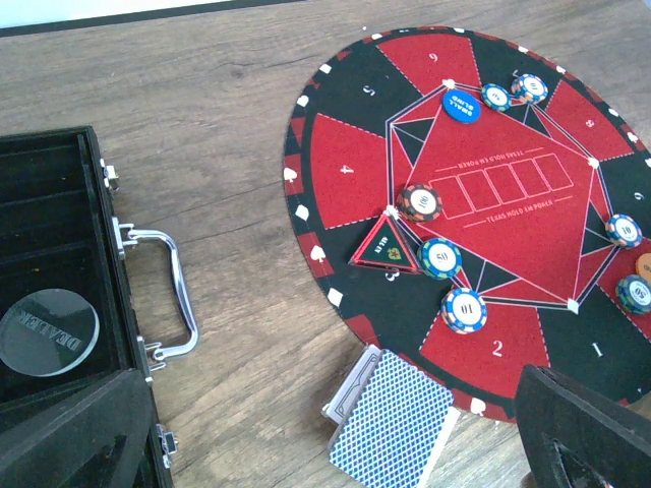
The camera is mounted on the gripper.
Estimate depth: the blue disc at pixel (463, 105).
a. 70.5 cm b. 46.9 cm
b
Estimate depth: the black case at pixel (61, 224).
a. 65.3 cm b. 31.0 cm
b
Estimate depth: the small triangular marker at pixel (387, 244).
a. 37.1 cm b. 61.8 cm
a
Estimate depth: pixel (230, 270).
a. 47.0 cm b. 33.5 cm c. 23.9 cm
b
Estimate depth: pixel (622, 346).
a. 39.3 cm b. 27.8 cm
a
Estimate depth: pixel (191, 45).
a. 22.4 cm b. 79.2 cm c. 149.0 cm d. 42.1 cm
d
